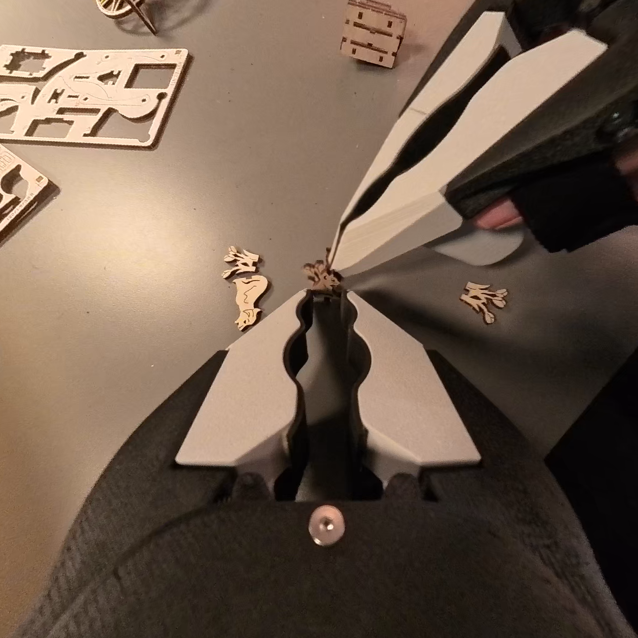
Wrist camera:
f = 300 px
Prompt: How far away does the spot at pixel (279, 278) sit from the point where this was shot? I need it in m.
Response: I'd say 0.164 m.

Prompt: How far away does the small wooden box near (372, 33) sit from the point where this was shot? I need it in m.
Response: I'd say 0.184 m.

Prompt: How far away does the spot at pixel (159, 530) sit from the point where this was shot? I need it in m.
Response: I'd say 0.053 m.

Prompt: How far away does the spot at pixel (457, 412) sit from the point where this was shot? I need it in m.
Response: I'd say 0.074 m.

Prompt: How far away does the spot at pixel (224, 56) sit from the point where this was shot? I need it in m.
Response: I'd say 0.226 m.

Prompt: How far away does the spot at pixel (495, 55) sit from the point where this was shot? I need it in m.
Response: I'd say 0.089 m.

